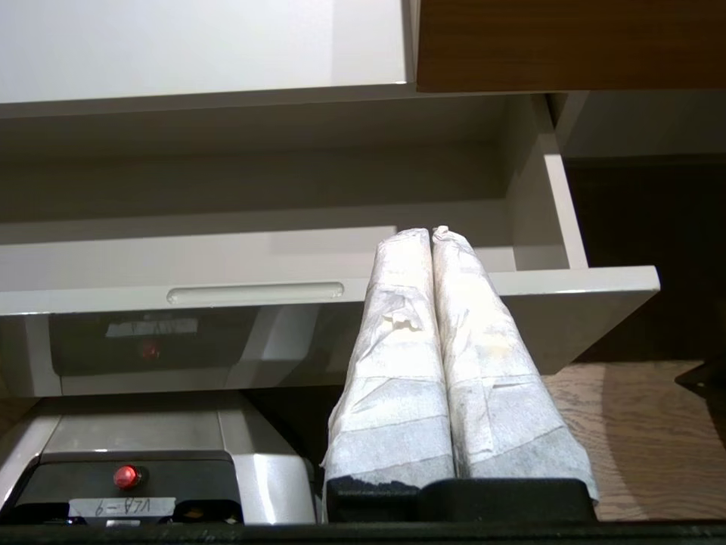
Of the spot at (718, 98) and the spot at (119, 214), which is a longer way from the camera?
The spot at (718, 98)
Which has more distance from the camera: the spot at (417, 36) or the spot at (102, 33)?
The spot at (102, 33)
Let me check the distance from the spot at (119, 214) to the spot at (378, 175). Report lengths in mm. Roughly is fine.
321 millimeters
So how far away from us is the spot at (544, 101) in this picture (mm)? Roughly is fine.
448 millimeters
please estimate depth for the spot at (378, 175)
Report lengths in mm. Roughly is fine.
610 millimeters
How much distance separates the camera from the spot at (176, 146) (mm)? Roughly is fine.
627 millimeters
